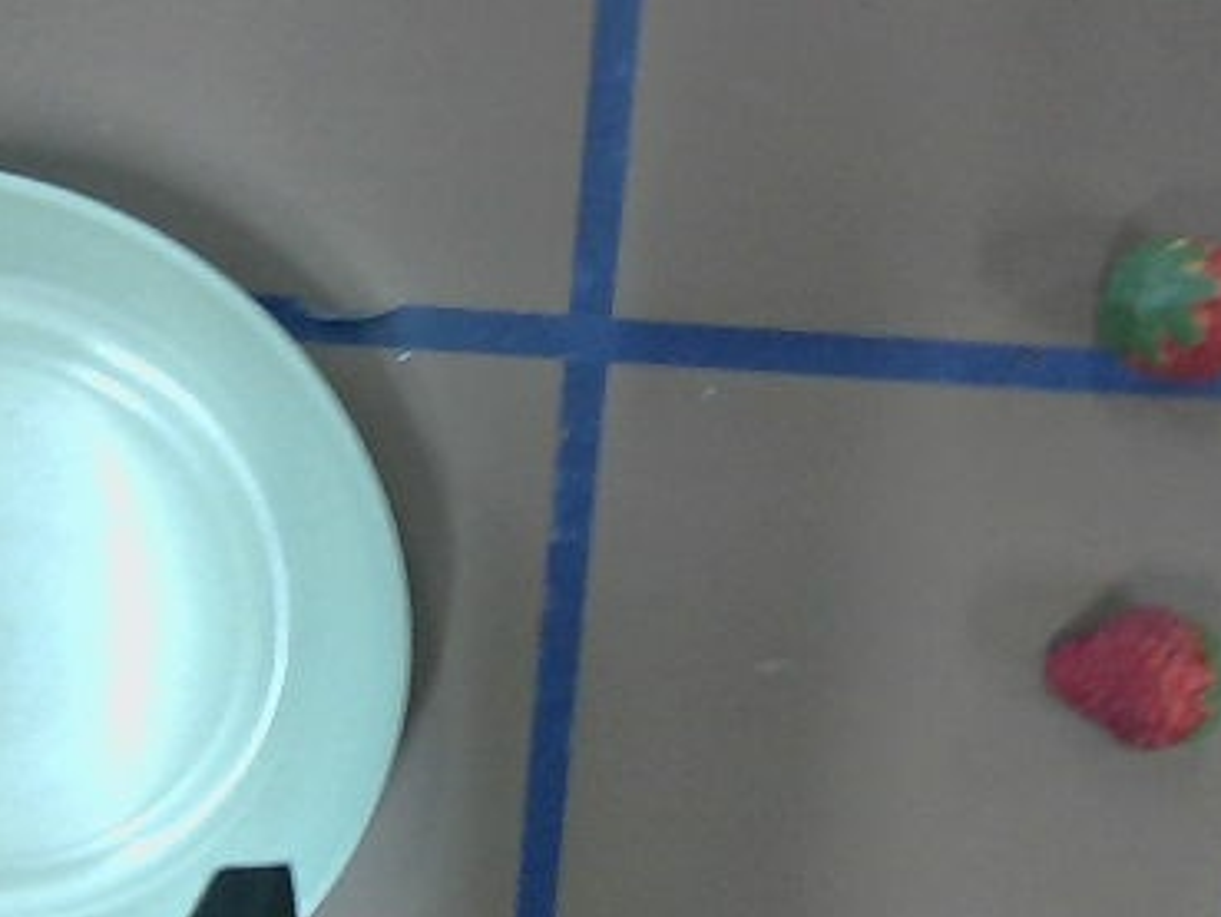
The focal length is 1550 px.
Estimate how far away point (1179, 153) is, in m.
0.34
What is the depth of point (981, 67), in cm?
33.3
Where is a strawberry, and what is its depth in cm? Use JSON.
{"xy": [1139, 673], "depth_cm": 34.4}
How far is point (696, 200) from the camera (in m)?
0.34
